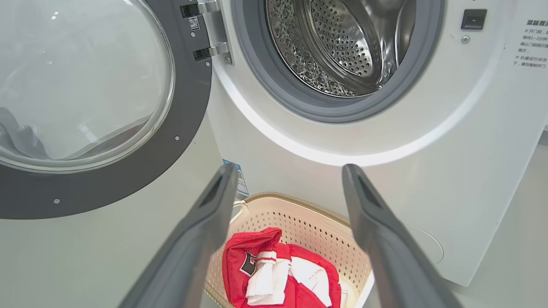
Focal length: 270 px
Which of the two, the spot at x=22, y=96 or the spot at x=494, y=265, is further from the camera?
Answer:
My answer is the spot at x=494, y=265.
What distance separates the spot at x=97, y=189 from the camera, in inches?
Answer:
I'd say 16.7 inches.
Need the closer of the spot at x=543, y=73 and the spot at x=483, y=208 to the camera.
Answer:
Pretty sure it's the spot at x=543, y=73.
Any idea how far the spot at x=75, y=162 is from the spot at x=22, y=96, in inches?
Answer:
I get 4.3 inches.
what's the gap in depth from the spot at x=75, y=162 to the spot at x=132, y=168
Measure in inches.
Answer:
Something like 2.5 inches.
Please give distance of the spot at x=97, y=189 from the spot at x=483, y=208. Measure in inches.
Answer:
Looks like 22.8 inches.
